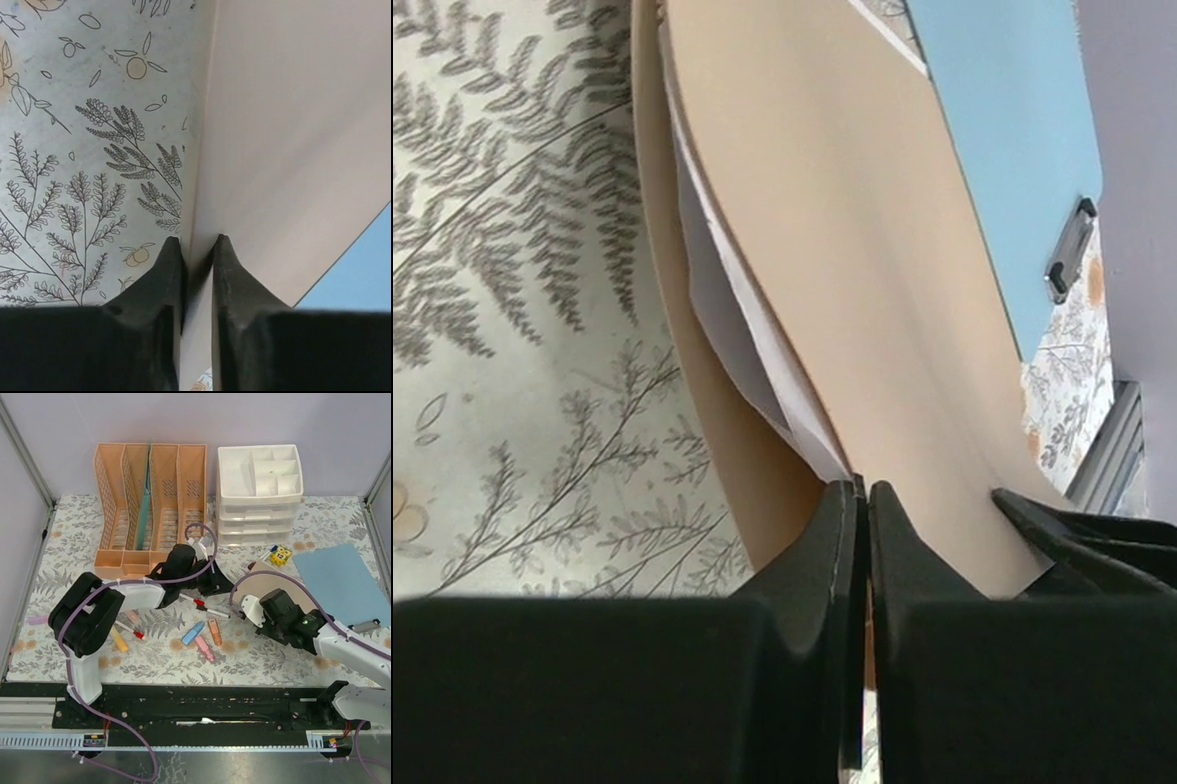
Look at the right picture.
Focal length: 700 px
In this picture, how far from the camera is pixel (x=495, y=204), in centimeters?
17.7
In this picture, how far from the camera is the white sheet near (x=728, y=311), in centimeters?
18.4
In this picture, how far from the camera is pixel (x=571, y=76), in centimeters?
19.0
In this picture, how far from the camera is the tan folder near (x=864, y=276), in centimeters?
27.8
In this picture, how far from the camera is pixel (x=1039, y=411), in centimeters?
46.1
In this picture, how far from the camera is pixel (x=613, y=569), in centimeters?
20.9
